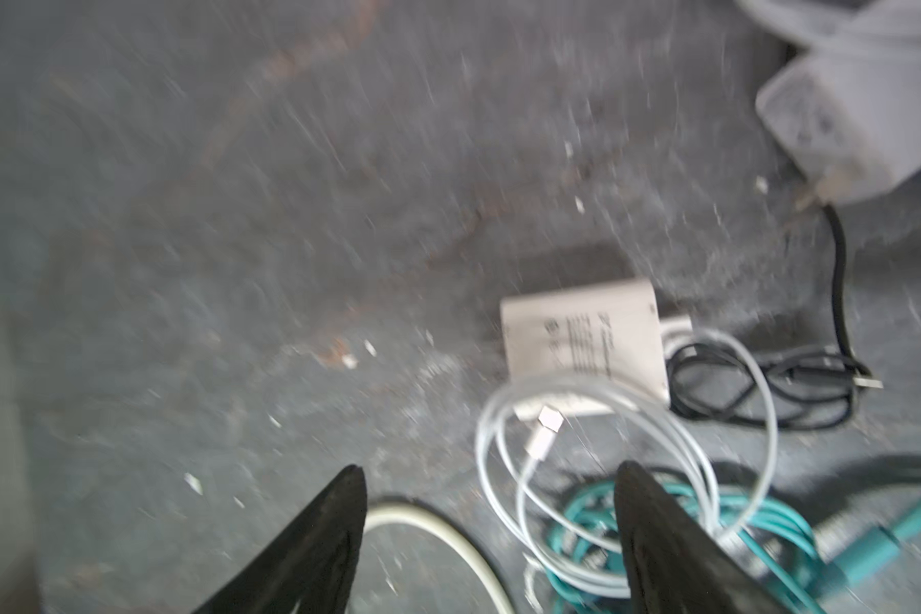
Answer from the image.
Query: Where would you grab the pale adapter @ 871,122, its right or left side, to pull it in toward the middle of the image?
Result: Left
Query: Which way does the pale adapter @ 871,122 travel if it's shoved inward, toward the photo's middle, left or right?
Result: Left
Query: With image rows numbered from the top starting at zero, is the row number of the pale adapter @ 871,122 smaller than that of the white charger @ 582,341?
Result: Yes
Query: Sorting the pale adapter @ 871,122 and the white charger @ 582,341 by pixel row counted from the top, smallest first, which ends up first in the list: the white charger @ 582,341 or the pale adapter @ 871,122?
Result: The pale adapter
